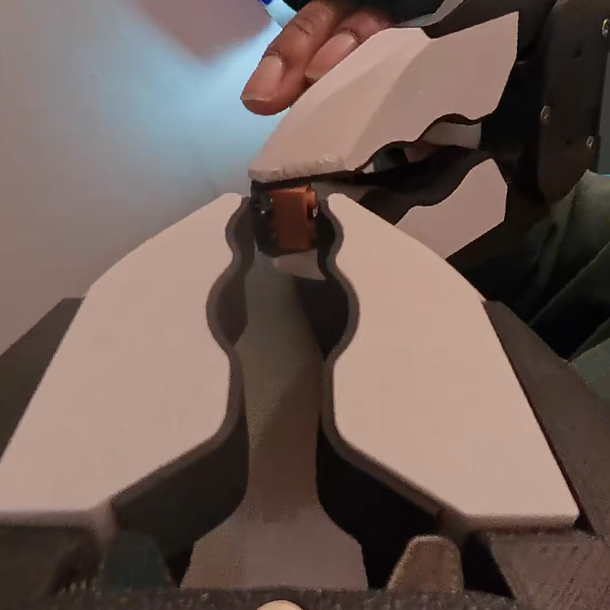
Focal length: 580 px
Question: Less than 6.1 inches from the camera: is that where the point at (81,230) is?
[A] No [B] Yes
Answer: [A] No

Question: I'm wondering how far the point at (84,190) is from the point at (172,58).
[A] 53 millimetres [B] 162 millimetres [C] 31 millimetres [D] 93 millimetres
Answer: [B] 162 millimetres

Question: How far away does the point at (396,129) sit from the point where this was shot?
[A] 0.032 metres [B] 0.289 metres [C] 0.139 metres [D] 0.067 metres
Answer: [C] 0.139 metres

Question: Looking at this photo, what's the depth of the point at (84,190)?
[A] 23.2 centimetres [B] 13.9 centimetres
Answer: [A] 23.2 centimetres

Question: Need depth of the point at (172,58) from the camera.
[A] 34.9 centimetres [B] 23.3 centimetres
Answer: [A] 34.9 centimetres

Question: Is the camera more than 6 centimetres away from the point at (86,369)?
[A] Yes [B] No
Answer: [A] Yes

